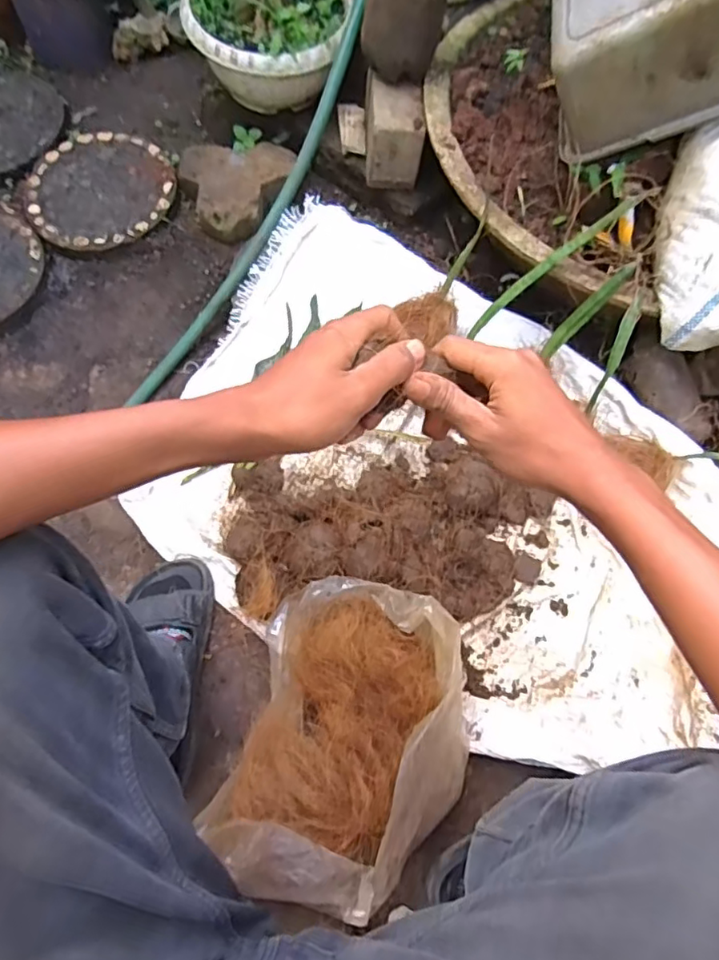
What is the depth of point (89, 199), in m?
0.957
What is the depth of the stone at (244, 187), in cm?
95.7
